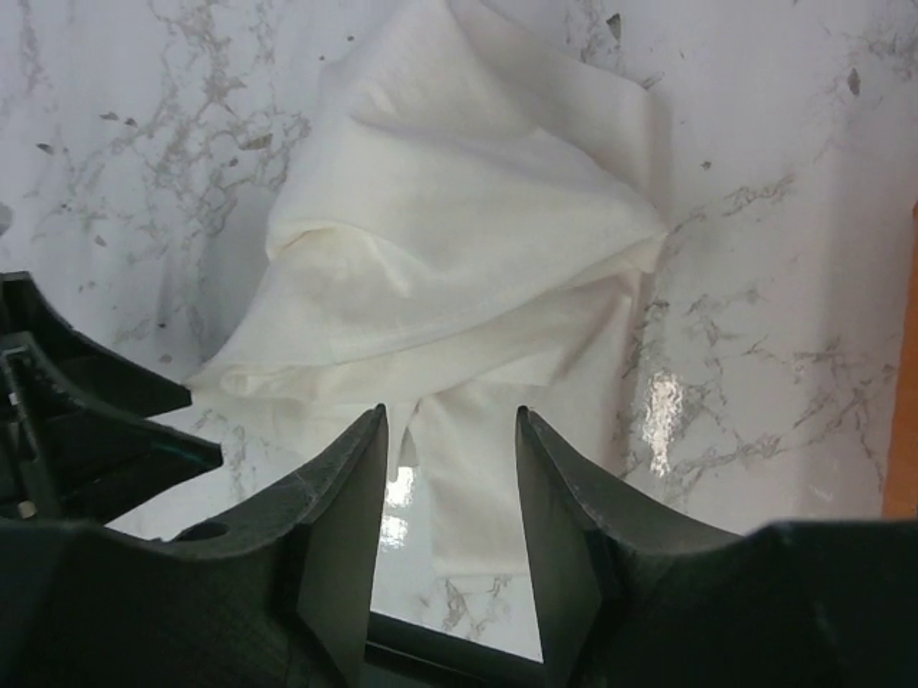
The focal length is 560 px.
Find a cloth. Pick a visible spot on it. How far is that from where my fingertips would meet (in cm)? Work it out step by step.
Where the fingertips would meet: pixel (448, 423), depth ≈ 14.9 cm
Cloth: pixel (466, 230), depth ≈ 24.3 cm
Ahead = object depth - fingertip depth = 24.3 - 14.9 = 9.4 cm
Right of the fingertips ≈ 0.7 cm
Down from the fingertips ≈ -7.1 cm
Total distance = √(ahead² + right² + down²) = √(9.4² + 0.7² + (-7.1)²) = 11.8 cm
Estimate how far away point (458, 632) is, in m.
0.358
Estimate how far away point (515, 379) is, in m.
0.299
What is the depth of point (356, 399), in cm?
34.4
